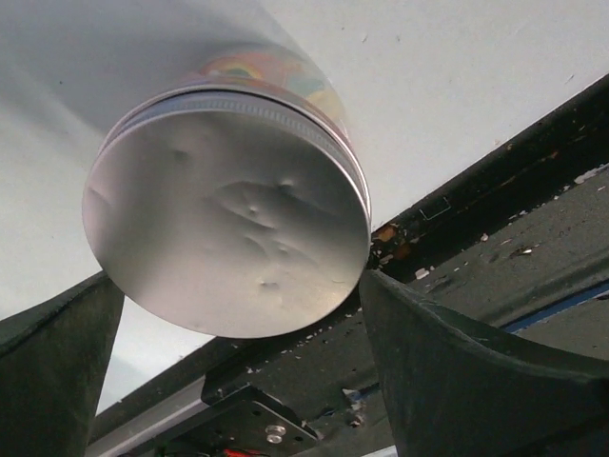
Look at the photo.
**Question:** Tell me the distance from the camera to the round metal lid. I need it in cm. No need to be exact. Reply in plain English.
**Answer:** From the lens, the round metal lid is about 11 centimetres away.

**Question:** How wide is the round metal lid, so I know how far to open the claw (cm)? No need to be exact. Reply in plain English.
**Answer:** A grasp on the round metal lid requires a jaw opening of about 8 centimetres.

